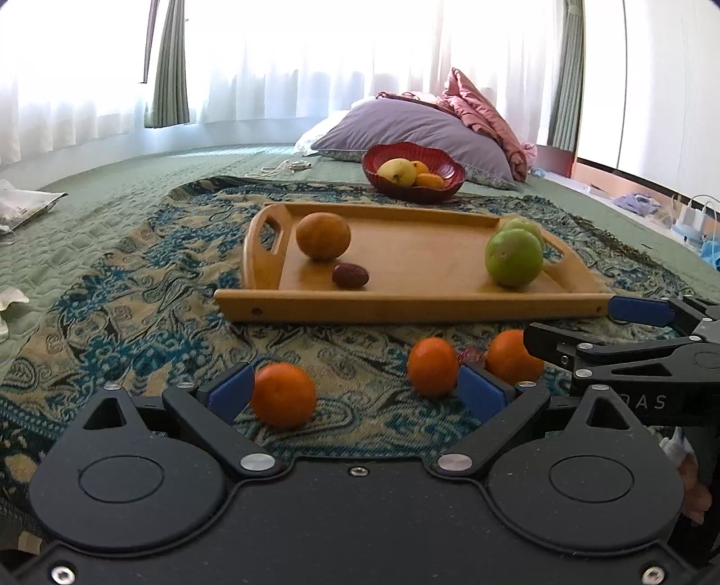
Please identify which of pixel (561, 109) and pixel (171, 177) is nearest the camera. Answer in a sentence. Pixel (171, 177) is in front.
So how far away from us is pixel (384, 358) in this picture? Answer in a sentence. I'd estimate 21.4cm.
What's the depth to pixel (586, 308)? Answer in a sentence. Pixel (586, 308) sits about 26.8cm away.
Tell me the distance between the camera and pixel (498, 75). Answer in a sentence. Its depth is about 146.4cm.
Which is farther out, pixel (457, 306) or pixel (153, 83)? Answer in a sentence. My answer is pixel (153, 83).
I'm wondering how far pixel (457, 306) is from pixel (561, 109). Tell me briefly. 192.8cm
